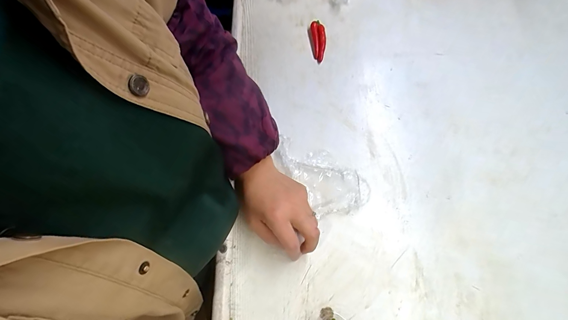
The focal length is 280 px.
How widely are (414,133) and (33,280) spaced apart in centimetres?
45.3

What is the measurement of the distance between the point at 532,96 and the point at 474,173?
17.0 cm

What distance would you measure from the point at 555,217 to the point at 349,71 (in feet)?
1.182

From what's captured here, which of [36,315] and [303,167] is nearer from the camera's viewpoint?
[36,315]

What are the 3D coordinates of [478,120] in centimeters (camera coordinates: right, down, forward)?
(29.9, -6.0, 43.3)

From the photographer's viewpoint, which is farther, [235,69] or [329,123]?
[329,123]

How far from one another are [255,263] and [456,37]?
19.68 inches

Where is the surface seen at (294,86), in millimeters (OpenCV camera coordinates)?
(16, -120, 460)

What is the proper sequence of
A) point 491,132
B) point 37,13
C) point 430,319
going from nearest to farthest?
point 37,13, point 430,319, point 491,132

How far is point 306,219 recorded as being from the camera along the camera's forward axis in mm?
334

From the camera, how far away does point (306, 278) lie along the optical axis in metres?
0.356

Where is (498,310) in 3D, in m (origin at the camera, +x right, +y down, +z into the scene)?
(0.266, 0.187, 0.348)

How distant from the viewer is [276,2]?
0.545 meters

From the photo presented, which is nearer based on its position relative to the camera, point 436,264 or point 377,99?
point 436,264

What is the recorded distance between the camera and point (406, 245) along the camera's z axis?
37.2 centimetres

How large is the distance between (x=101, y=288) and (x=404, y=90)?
0.460m

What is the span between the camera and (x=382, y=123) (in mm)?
441

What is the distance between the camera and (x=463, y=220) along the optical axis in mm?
383

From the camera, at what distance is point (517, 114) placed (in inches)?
16.93

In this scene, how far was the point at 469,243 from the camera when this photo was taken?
1.230 feet

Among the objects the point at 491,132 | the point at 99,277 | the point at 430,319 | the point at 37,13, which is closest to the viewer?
the point at 37,13

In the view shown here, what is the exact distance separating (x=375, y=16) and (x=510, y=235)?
42.6 cm

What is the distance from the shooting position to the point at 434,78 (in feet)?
1.498
